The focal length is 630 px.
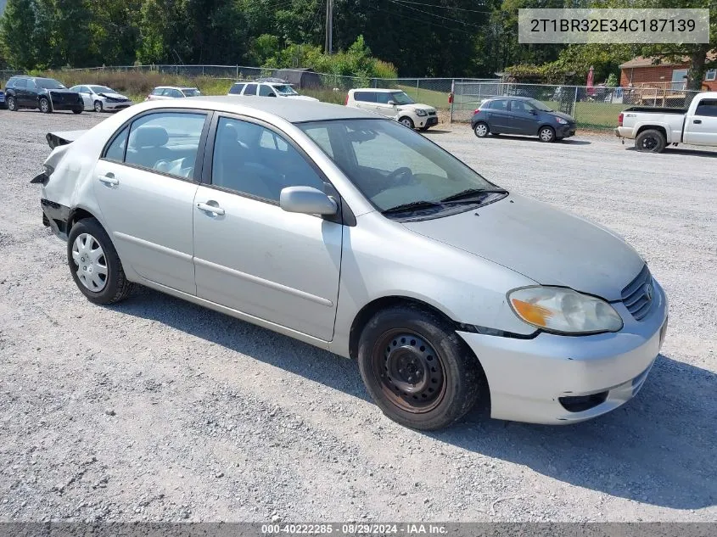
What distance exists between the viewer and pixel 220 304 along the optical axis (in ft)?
13.7

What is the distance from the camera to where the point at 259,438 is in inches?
131

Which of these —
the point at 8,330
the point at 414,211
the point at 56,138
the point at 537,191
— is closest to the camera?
the point at 414,211

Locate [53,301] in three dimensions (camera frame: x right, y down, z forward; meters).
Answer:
(-2.47, 0.27, 5.08)

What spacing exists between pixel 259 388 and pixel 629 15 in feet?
99.0

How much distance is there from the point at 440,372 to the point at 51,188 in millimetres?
3727

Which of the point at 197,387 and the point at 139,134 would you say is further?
the point at 139,134

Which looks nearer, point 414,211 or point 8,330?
point 414,211

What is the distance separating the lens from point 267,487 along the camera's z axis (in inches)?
115

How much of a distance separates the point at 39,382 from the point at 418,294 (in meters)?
2.40

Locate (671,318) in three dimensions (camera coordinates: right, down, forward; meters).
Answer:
(2.50, 0.40, 5.03)

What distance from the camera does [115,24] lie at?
188 ft

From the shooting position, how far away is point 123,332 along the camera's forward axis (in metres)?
4.57

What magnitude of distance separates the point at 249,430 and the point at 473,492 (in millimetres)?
1219

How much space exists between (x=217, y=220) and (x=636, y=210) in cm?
733

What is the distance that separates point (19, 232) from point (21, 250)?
0.84 meters

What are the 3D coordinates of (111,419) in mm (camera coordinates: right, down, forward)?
(-1355, 829, 3455)

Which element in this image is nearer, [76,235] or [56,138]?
[76,235]

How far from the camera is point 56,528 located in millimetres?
2656

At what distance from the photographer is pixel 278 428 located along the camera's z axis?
11.2ft

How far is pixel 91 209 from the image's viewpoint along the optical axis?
4734 millimetres

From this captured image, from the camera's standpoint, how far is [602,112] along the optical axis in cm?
2595

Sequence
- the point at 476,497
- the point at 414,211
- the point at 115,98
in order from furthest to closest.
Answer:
the point at 115,98 > the point at 414,211 > the point at 476,497
